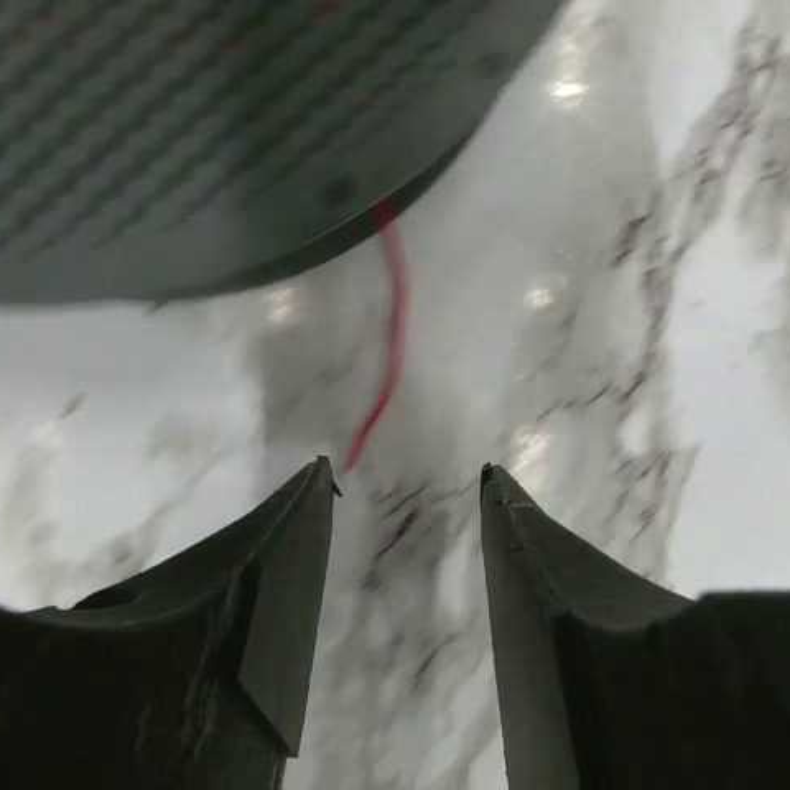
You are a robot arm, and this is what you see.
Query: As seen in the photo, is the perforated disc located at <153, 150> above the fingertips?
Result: Yes.
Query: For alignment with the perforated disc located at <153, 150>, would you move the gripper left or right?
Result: Should be left.
